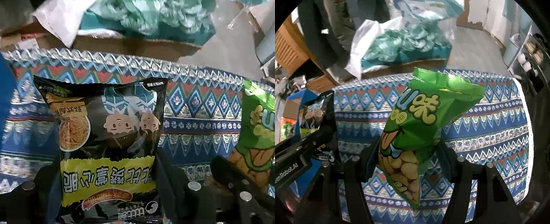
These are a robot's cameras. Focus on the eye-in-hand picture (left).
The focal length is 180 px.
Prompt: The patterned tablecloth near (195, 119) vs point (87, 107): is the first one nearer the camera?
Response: No.

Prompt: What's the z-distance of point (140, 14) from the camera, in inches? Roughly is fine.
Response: 12 in.

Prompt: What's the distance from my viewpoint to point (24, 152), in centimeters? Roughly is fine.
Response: 20 cm.

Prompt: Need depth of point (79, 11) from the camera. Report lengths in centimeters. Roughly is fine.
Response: 31 cm.

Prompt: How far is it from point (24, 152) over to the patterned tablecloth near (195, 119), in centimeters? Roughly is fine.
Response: 27 cm.

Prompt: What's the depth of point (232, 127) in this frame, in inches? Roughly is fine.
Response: 13 in.

